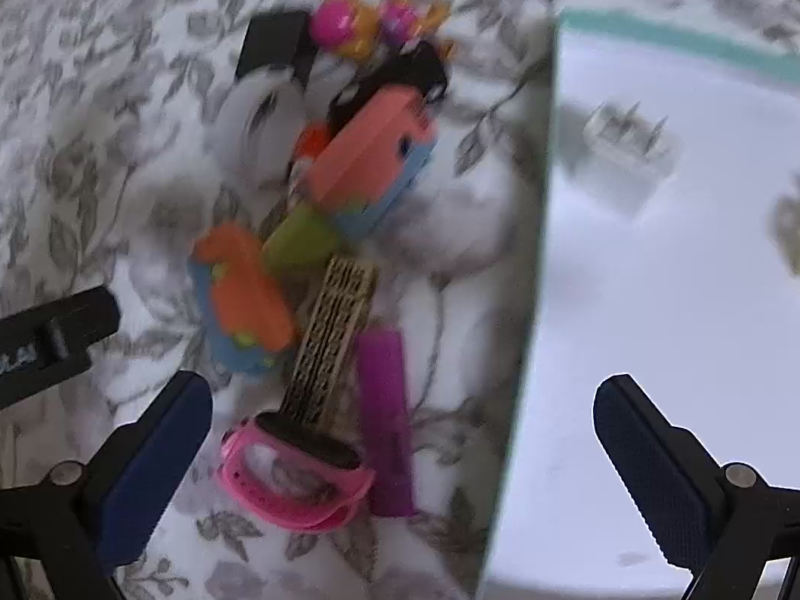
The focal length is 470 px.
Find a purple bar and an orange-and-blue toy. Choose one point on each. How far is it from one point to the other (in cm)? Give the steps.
Purple bar: at (387, 425), depth ≈ 18.0 cm
Orange-and-blue toy: at (240, 304), depth ≈ 19.8 cm
Difference across the image ≈ 8.1 cm
Depth difference = 19.8 − 18.0 = 1.8 cm
Straight-line distance = √(difference across the image² + depth difference²) = √(8.1² + 1.8²) = 8.3 cm
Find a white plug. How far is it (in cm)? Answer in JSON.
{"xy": [629, 153], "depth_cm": 16.8}
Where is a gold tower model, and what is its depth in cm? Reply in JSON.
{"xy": [331, 342], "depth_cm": 19.1}
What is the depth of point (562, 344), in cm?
18.6
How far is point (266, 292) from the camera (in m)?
0.200
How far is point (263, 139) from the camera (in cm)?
24.6
